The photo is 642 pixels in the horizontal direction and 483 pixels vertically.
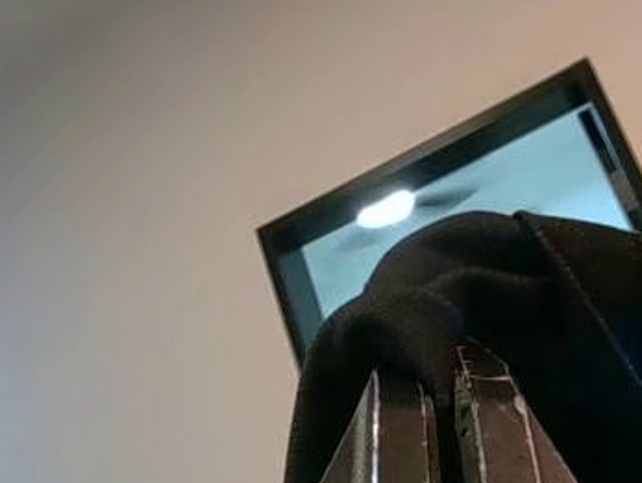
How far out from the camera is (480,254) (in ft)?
0.400

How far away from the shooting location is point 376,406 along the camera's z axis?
84 mm

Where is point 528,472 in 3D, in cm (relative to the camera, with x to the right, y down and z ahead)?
(2.0, 2.3, 7.3)

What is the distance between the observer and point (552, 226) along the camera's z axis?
124 mm

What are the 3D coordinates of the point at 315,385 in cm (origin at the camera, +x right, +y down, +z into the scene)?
(-0.1, 2.1, 10.8)

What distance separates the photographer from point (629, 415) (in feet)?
0.344

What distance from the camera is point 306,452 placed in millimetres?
111

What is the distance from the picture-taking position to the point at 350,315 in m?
0.103

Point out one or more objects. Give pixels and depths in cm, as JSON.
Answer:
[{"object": "dark garment", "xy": [513, 311], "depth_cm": 11.2}]

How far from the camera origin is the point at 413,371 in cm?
9.1

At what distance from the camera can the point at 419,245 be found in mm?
127
